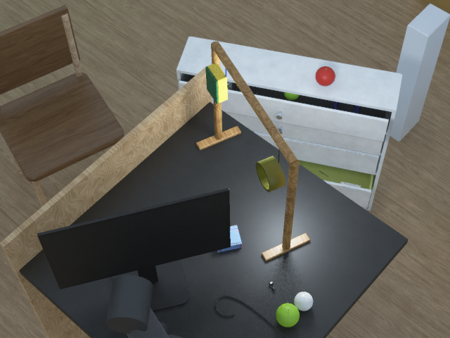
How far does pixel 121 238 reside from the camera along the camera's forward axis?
221.0 cm

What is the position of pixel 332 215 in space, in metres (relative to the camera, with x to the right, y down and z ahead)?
(0.350, 0.152, 2.630)

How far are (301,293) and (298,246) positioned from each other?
189 mm

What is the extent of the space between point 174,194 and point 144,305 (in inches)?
27.92

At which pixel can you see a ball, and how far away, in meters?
[303, 301], 2.406 meters

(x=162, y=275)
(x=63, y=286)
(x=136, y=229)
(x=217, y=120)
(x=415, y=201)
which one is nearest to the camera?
(x=136, y=229)

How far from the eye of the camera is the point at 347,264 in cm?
253.1

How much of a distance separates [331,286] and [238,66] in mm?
1056

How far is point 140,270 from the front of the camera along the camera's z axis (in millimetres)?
2406

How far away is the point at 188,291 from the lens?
2.48m

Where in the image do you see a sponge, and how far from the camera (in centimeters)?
(216,83), 243.6 centimeters

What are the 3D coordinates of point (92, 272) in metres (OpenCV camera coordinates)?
(-0.379, 0.297, 2.322)

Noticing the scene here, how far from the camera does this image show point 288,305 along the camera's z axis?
2.39 m

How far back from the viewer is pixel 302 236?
2.58m

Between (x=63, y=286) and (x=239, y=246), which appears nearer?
(x=63, y=286)

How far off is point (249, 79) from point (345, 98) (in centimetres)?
37.6

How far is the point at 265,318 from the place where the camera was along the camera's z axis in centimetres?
242.8

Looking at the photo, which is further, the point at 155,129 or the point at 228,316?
the point at 155,129

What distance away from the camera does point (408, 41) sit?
3348 mm
